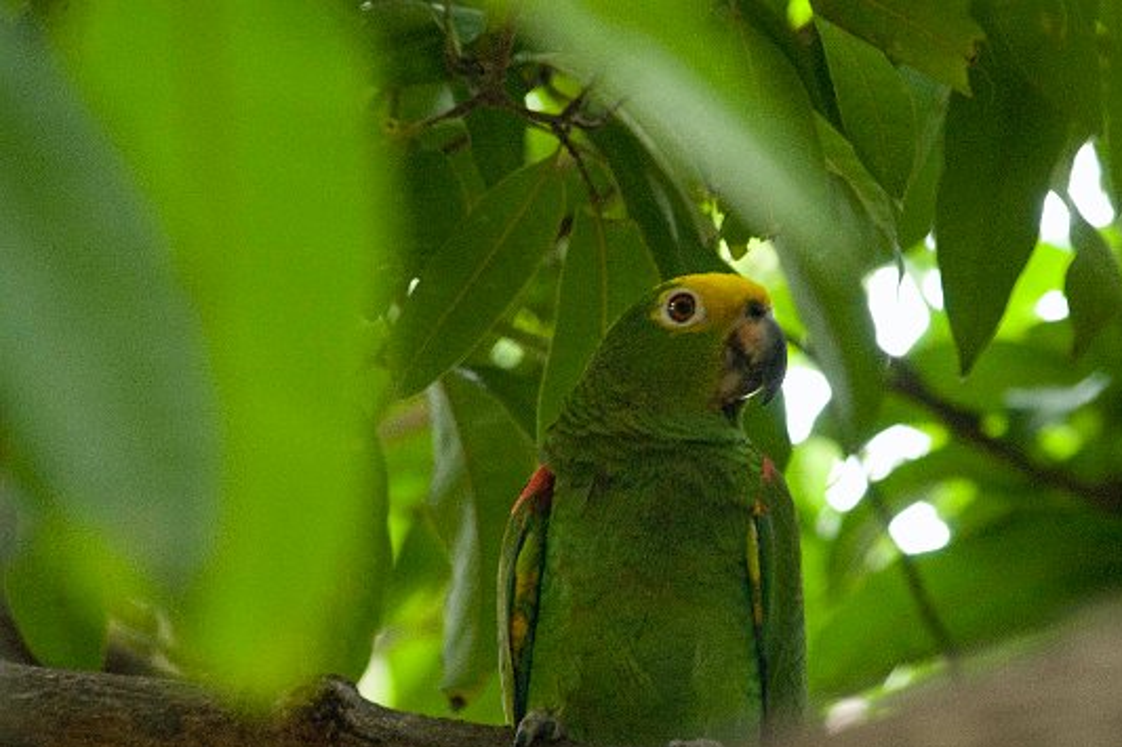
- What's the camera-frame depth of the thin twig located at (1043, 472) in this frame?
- Estimated at 136.9cm.
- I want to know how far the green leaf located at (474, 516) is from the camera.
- It's roughly 120.6cm from the lens.
